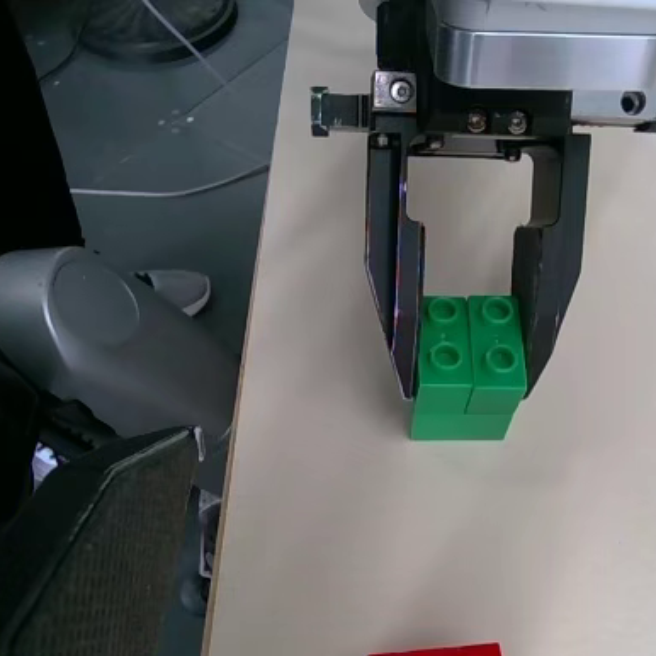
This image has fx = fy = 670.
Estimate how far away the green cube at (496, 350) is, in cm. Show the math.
Actual size ≈ 3.6 cm
Endpoints: (496, 413), (497, 296)
Size in pixels = √((497 - 496)² + (413 - 296)²) = 117 px
Depth = focal length × actual size / size in pixels = 670 × 3.6 / 117 = 20.6 cm
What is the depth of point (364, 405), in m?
0.244
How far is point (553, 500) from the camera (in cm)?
22.2
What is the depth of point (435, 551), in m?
0.213
